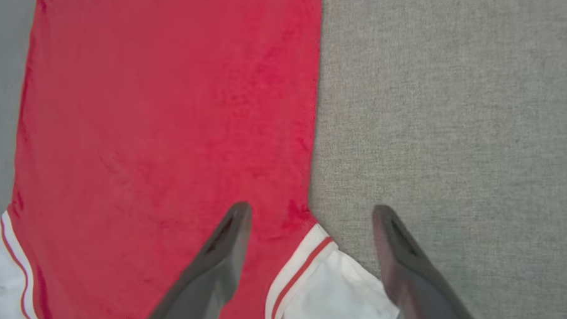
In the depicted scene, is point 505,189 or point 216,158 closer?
point 505,189

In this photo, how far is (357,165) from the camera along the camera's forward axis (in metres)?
0.18

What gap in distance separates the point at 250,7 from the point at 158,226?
169mm

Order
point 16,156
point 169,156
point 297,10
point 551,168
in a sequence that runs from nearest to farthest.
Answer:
1. point 551,168
2. point 297,10
3. point 169,156
4. point 16,156

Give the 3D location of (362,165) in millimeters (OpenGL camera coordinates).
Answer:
(47, -4, -179)

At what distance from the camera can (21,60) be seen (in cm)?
32.5

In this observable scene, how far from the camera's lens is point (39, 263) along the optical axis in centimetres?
27.4

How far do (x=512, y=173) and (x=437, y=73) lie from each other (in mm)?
66

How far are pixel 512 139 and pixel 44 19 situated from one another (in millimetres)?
411

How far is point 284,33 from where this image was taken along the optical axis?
20.6cm

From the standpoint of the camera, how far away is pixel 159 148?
0.771 feet

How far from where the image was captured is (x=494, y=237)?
0.495 feet

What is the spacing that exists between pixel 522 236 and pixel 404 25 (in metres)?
0.13

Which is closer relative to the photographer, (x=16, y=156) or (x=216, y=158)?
(x=216, y=158)

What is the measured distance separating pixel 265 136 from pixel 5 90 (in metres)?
0.31

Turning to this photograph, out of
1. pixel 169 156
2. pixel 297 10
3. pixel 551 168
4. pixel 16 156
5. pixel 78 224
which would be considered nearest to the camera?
pixel 551 168

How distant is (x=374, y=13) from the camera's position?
19.0 cm

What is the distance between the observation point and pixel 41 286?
0.895 ft

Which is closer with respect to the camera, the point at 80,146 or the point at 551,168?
the point at 551,168

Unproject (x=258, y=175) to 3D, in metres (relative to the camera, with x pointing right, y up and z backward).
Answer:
(-0.016, -0.010, -0.202)

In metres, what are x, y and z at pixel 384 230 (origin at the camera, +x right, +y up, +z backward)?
(0.031, -0.022, -0.092)

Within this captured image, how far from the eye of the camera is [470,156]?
159 millimetres

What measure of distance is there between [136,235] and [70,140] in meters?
0.11
